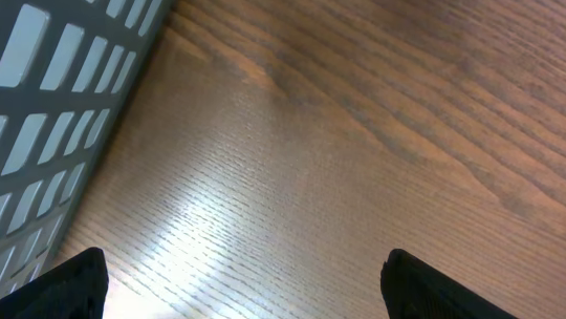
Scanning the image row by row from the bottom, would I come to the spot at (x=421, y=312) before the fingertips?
yes
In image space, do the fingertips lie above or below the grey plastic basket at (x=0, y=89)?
below
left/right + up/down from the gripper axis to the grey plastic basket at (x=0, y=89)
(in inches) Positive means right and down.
-2.8, -1.7
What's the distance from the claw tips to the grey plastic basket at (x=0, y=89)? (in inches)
3.5
